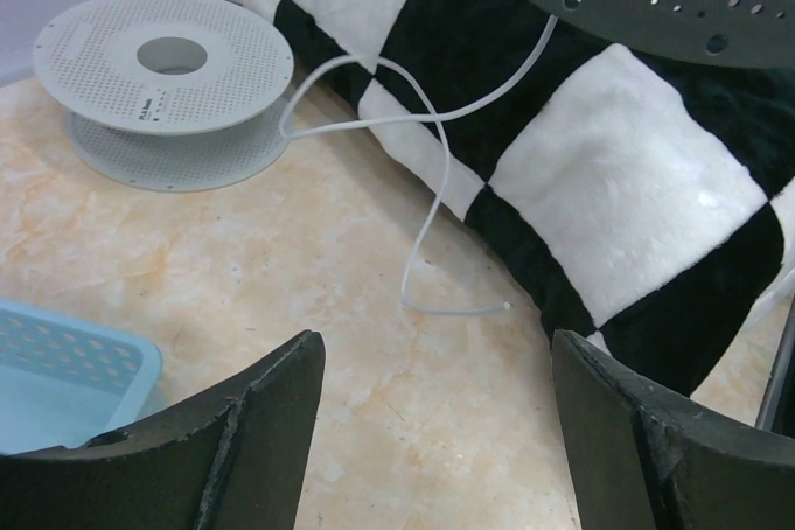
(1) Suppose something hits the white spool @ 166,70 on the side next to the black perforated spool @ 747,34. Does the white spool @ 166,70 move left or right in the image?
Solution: left
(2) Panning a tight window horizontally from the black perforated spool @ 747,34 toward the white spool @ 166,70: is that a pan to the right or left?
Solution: left
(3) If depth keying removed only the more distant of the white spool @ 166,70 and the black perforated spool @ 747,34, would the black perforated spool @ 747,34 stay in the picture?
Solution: yes
